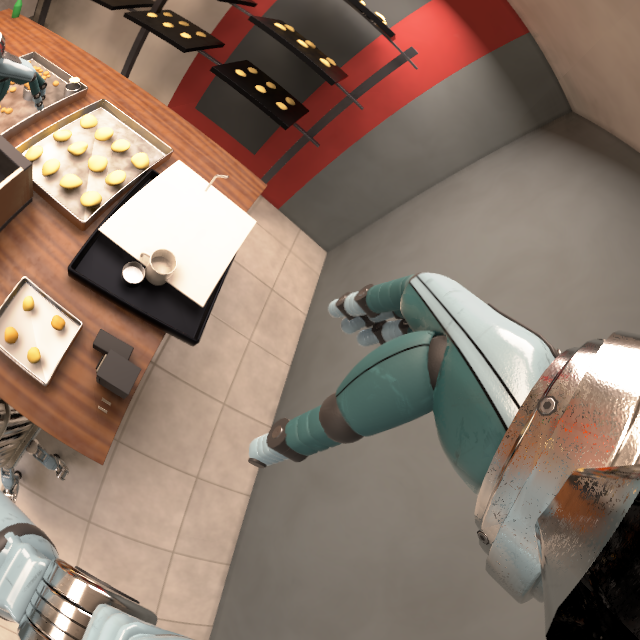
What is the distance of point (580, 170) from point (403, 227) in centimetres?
136.9

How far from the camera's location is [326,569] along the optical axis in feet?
3.06

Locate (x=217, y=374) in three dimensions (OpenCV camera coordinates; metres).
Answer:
(-0.651, 0.346, 1.764)

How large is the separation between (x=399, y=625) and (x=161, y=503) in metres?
1.31

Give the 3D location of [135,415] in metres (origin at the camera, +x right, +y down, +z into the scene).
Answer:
(-1.007, 0.521, 1.322)

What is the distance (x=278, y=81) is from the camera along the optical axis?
1686 mm

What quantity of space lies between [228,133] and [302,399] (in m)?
2.25

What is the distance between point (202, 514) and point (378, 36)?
3.23m

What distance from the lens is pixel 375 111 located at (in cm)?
176.3

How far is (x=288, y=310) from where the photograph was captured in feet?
7.76

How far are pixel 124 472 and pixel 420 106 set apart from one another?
117.18 inches

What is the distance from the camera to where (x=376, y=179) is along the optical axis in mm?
2225

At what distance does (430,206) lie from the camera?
78.41 inches

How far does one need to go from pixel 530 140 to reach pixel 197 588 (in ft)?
12.03

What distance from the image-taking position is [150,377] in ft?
4.78

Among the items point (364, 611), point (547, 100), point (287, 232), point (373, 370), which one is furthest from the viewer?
point (287, 232)

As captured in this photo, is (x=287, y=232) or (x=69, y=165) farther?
(x=287, y=232)

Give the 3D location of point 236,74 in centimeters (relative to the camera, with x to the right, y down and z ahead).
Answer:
(-51.8, -152.3, 131.8)

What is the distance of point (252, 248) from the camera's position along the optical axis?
2.31 meters

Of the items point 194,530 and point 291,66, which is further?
point 291,66

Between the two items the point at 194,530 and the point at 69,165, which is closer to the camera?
the point at 69,165

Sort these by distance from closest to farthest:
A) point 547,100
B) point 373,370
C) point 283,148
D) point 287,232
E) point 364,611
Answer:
point 373,370 → point 364,611 → point 547,100 → point 283,148 → point 287,232

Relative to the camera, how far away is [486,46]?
1116 mm
